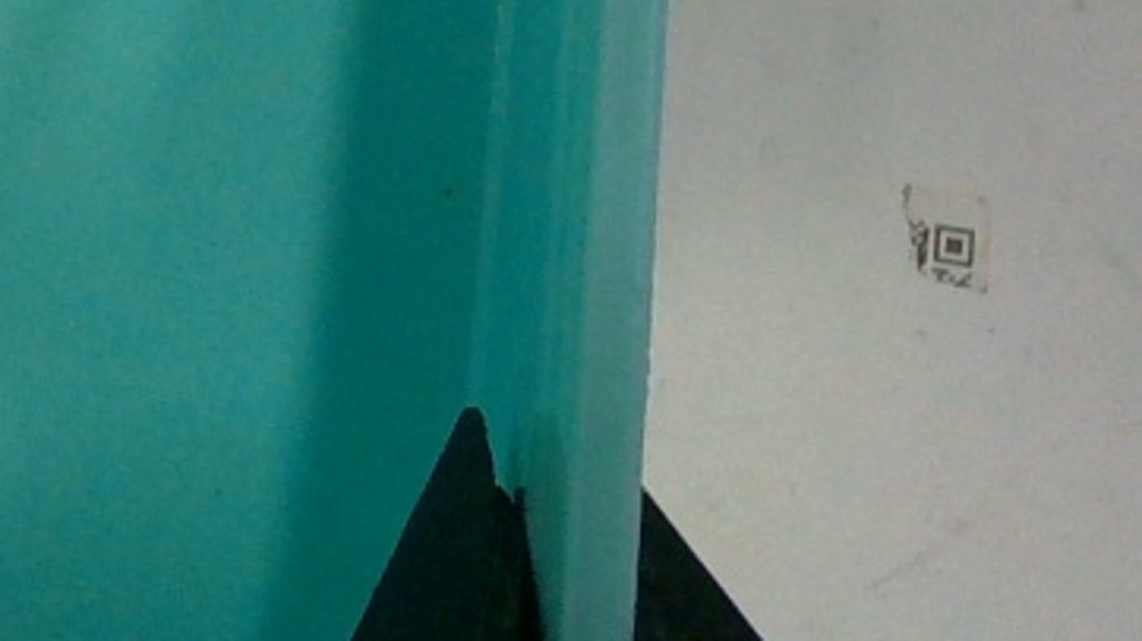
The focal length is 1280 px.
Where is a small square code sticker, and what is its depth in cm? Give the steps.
Pixel: (944, 219)
Opposite edges: (947, 191), (947, 282)
Apparent size = 282 - 191 = 91 px
Actual size ≈ 1.9 cm
Distance = focal length * actual size / apparent size = 1280 * 1.9 / 91 = 26.7 cm
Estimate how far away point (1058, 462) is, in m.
0.24
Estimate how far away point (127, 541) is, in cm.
17.2
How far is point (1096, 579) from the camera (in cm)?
23.7
